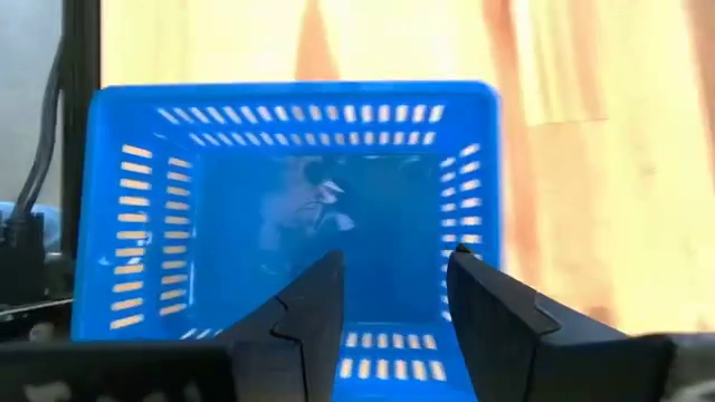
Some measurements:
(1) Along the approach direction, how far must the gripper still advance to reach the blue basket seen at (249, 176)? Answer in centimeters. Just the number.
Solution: 8.5
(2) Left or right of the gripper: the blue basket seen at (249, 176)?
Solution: left
